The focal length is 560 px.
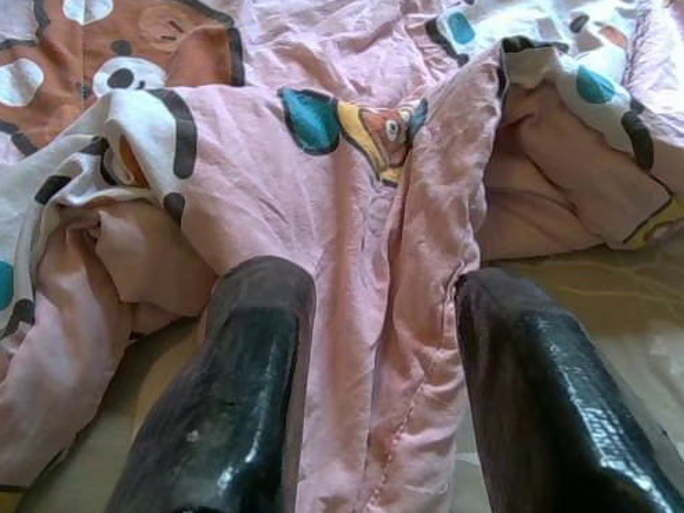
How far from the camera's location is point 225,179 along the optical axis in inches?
10.90

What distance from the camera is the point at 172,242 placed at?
0.905ft

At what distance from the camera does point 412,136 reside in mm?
326

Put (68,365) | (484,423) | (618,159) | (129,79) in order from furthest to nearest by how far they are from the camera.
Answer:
(129,79)
(618,159)
(68,365)
(484,423)

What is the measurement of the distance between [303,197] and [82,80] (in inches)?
8.85

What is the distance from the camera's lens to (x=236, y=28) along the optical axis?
17.51 inches

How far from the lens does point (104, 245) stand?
275mm

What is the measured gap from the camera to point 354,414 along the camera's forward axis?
0.28m

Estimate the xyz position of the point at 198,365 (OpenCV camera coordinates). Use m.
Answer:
(-0.017, 0.013, 0.065)

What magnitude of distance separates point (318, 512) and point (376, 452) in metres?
0.04

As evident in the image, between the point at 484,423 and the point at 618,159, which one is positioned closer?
the point at 484,423

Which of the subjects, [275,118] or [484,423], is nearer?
[484,423]

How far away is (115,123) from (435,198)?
16.9 cm

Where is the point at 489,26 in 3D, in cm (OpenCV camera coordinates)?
(12.4, -19.4, 46.2)

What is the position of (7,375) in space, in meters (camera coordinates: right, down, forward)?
(-0.155, 0.055, 0.258)

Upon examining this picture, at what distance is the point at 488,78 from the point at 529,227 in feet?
0.34

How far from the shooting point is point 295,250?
28.5cm

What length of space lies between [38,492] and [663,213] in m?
0.39

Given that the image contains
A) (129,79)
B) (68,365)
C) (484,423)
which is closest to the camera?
(484,423)

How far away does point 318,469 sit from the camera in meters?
0.27

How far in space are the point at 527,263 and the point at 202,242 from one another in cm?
21.8

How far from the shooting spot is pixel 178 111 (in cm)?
28.8

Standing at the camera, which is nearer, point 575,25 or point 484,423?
point 484,423
